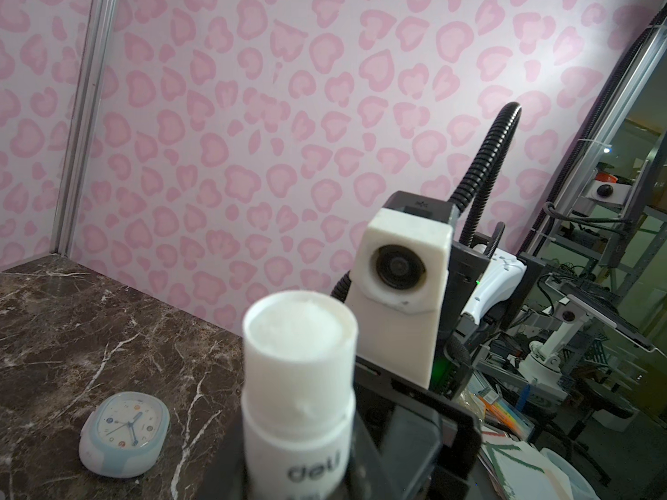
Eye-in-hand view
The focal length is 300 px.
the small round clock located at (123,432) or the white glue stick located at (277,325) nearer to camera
The white glue stick
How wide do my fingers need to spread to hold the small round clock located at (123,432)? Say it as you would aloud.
Ten centimetres
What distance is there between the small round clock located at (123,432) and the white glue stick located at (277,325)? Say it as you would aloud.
Forty-five centimetres
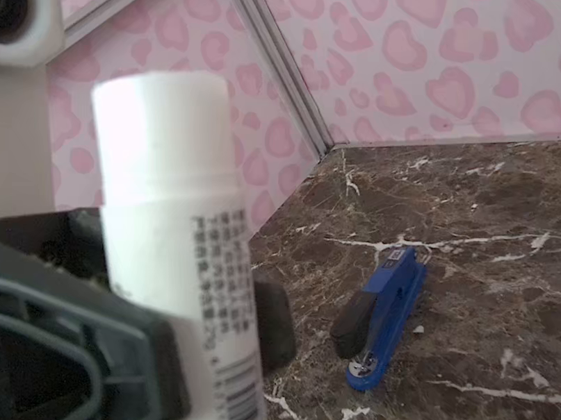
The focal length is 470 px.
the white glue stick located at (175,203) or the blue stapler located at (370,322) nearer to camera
The white glue stick
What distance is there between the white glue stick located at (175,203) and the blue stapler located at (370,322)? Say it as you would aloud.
Thirty-nine centimetres
